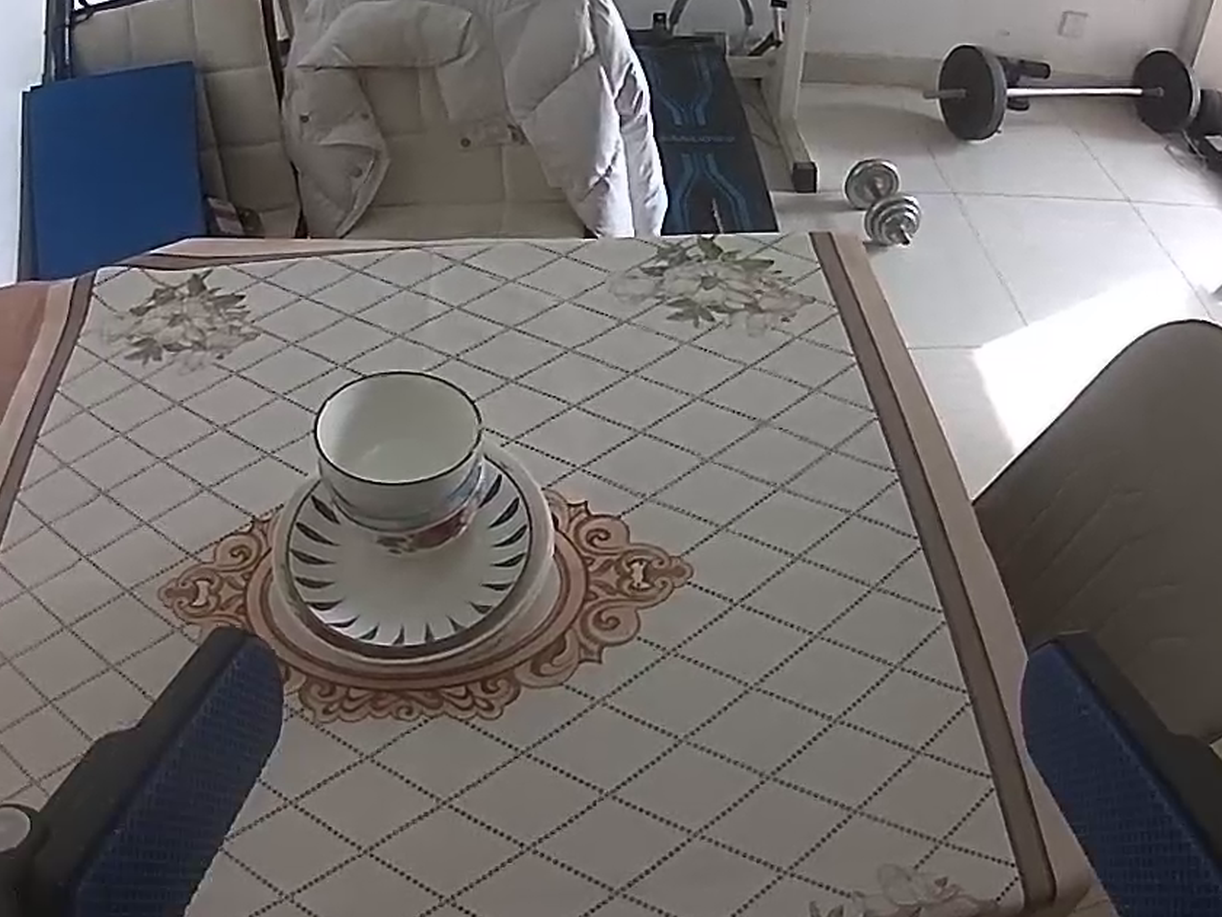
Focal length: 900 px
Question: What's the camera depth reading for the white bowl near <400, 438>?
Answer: Depth: 58.8 centimetres.

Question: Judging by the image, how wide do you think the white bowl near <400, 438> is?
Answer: 10.9 centimetres wide.

